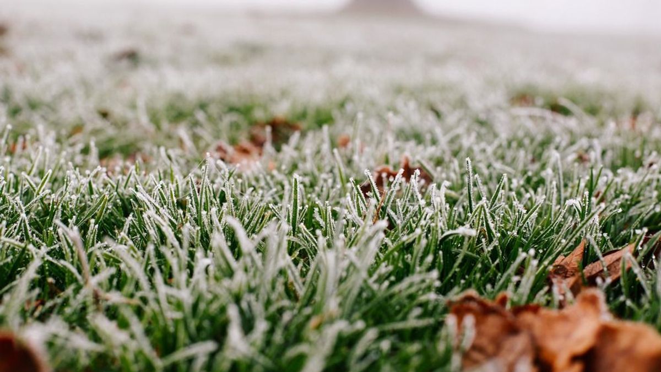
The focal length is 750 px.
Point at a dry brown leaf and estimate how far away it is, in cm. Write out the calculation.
Pixel: (589, 273)
Opposite edges: (549, 280), (632, 252)
Apparent span = sqrt((632 - 549)^2 + (280 - 252)^2) = 88 px
True span ≈ 6.2 cm
Distance from the camera = focal length * true span / apparent span = 750 * 6.2 / 88 = 52.8 cm
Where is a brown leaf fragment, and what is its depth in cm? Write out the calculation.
Pixel: (257, 143)
Opposite edges: (222, 160), (297, 124)
Apparent span = sqrt((297 - 222)^2 + (160 - 124)^2) = 83 px
True span ≈ 9.5 cm
Distance from the camera = focal length * true span / apparent span = 750 * 9.5 / 83 = 85.8 cm
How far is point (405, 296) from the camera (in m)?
0.479
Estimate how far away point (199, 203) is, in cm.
55.3
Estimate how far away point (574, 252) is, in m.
0.536
